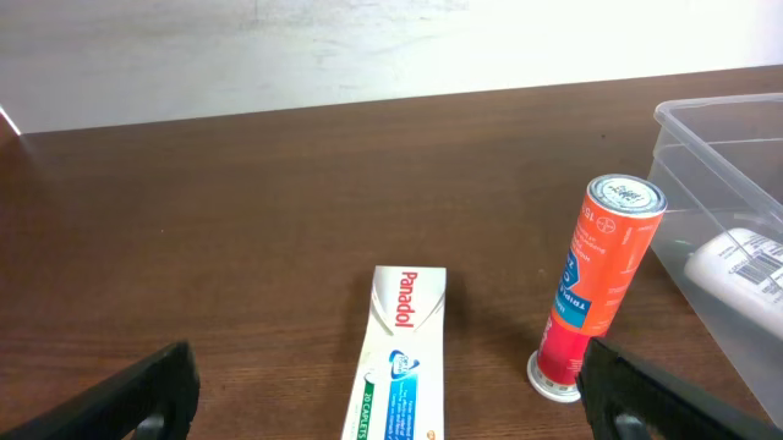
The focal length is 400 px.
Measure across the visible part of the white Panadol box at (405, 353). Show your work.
True size ≈ 4.6 cm
Edges: (361, 353), (441, 353)
Size in the image = 441 − 361 = 80 px
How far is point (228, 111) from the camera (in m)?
0.594
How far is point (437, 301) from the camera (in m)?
0.254
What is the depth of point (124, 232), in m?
0.388
